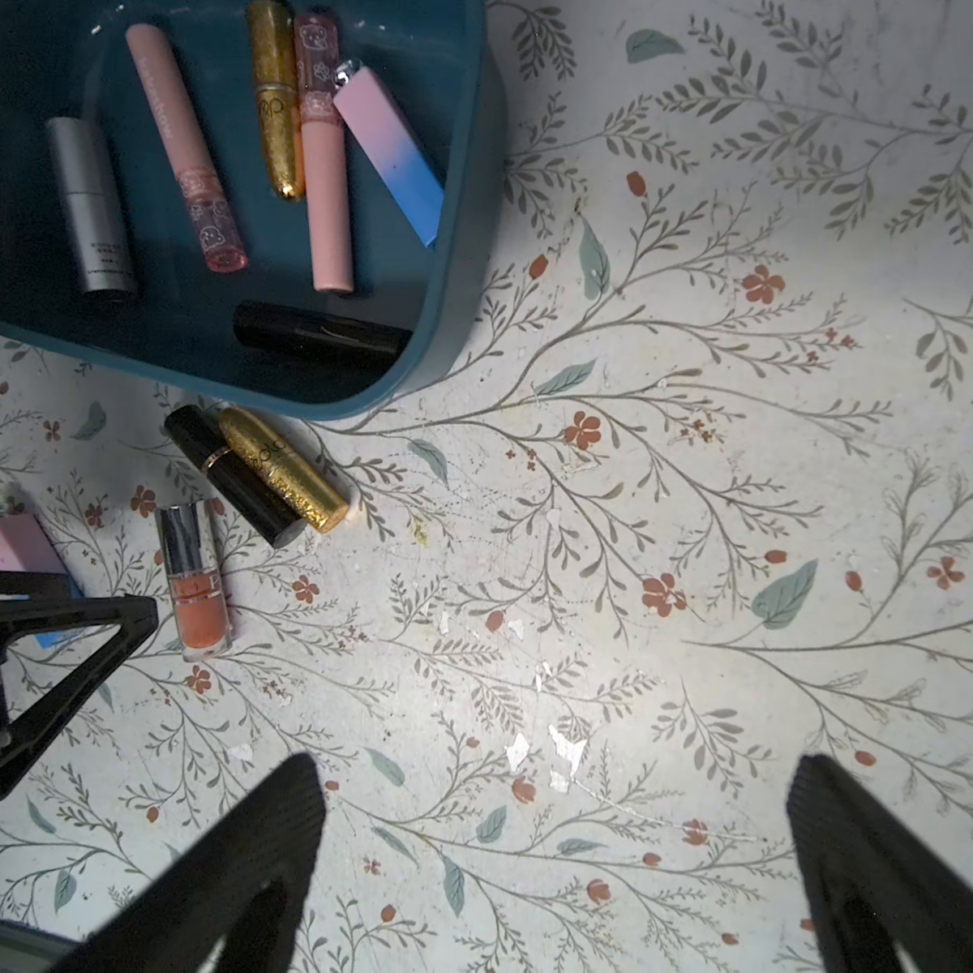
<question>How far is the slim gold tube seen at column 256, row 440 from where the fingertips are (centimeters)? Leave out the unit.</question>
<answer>23</answer>
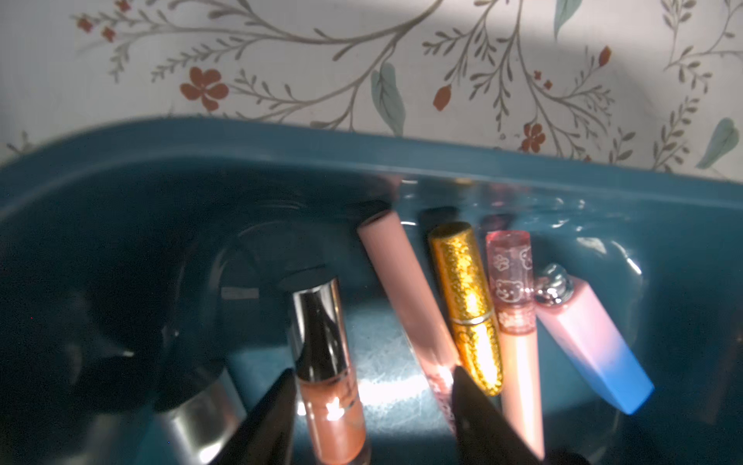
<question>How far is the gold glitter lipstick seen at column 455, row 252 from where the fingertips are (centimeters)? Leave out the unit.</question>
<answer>5</answer>
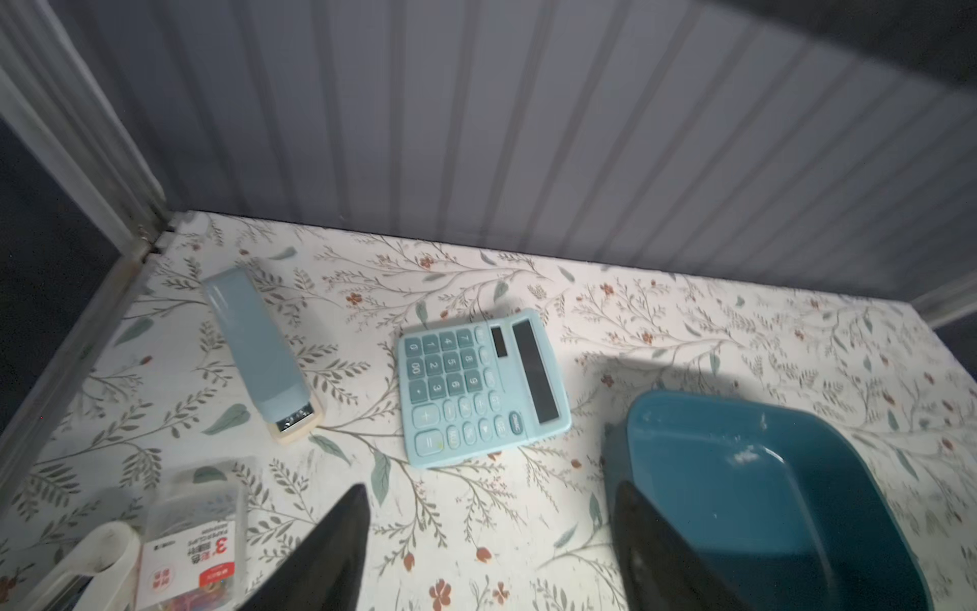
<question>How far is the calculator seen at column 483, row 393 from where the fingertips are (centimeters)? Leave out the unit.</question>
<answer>22</answer>
